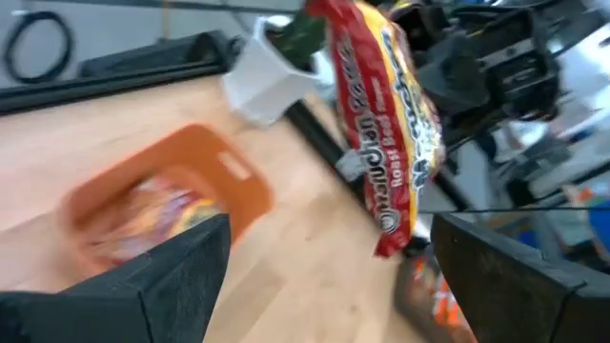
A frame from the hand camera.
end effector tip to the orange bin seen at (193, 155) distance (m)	0.326
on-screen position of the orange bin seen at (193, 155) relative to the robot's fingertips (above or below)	above
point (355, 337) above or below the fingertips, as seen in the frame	below
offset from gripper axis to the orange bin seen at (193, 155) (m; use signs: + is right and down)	-0.156, 0.056
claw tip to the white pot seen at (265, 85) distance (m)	0.434
